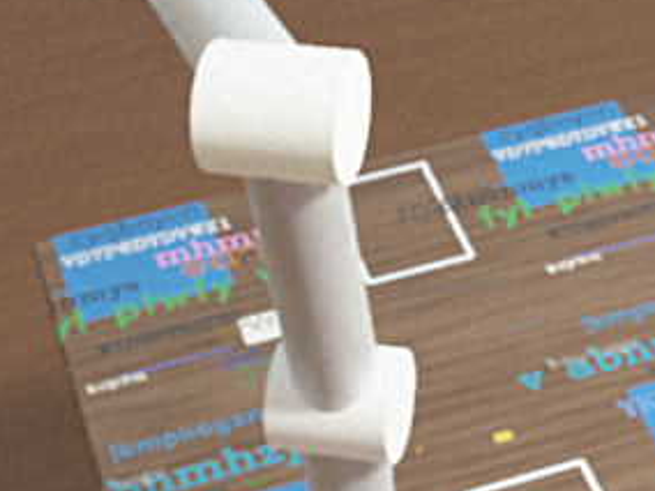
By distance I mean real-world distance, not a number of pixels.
- the point at (547, 351)–the point at (317, 432) distance: 0.3 m.
- the point at (614, 432) distance from viewpoint: 1.4 m.
- depth reading for the point at (134, 466): 1.4 m.
- Distance (the point at (614, 432), the point at (243, 229)): 0.3 m.
- the point at (243, 229) depth from viewpoint: 1.6 m.
- the point at (317, 432) camera range: 1.2 m.
